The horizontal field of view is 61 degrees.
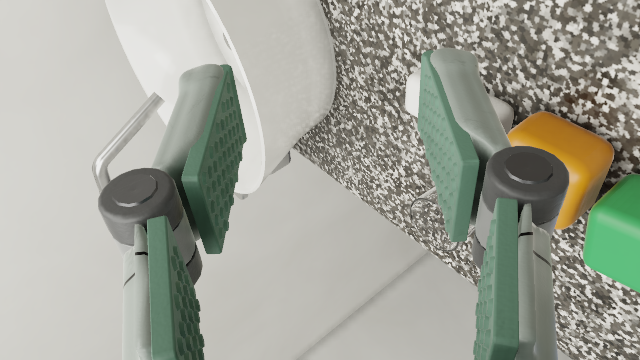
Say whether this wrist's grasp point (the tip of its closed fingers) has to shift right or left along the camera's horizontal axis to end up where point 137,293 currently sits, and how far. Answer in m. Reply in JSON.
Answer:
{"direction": "left", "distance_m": 0.032}

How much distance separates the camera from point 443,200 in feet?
0.40

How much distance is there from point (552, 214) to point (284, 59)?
1.569 feet

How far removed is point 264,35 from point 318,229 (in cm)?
108.5

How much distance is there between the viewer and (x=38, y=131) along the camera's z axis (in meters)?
0.86

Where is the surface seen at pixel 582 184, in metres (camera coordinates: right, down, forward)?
(0.182, 0.003, 0.374)

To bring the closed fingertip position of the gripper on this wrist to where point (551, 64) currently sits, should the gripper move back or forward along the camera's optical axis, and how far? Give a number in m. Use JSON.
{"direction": "forward", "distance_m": 0.266}

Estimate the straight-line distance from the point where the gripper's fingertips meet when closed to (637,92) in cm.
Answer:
31.2

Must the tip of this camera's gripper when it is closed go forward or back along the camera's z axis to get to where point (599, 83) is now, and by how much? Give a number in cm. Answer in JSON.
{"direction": "forward", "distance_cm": 24.4}

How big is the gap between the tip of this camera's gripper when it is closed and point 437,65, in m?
0.03

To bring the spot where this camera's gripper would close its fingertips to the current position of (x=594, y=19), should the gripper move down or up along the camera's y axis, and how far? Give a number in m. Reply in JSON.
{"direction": "up", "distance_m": 0.093}

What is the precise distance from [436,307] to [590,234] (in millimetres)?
1736

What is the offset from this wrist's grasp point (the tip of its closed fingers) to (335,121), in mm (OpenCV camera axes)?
(17, -61, 548)

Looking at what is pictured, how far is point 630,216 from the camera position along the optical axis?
353 mm

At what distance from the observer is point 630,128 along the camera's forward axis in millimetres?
378

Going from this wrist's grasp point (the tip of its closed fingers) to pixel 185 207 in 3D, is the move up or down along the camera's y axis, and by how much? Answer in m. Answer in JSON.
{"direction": "down", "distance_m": 0.020}

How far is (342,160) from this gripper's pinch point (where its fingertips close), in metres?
0.59

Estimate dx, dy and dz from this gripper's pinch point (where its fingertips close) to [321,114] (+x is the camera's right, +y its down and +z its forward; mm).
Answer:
(-1, -68, 532)

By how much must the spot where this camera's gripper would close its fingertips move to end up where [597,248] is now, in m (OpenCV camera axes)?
(0.192, 0.062, 0.241)

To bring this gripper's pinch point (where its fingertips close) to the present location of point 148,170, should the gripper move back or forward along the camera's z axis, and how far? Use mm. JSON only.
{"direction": "back", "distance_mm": 28}
